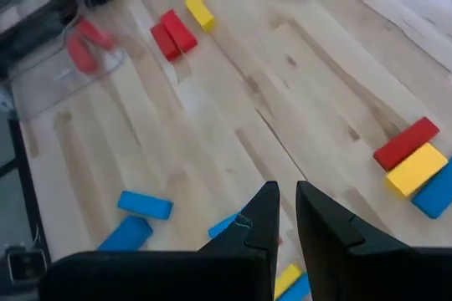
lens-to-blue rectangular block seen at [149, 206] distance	36.2 centimetres
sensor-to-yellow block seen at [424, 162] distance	29.0 centimetres
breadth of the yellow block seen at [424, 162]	3.0 centimetres
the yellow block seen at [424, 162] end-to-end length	6.3 centimetres
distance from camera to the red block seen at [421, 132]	31.7 centimetres
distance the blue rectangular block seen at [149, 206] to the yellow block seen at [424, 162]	34.0 centimetres
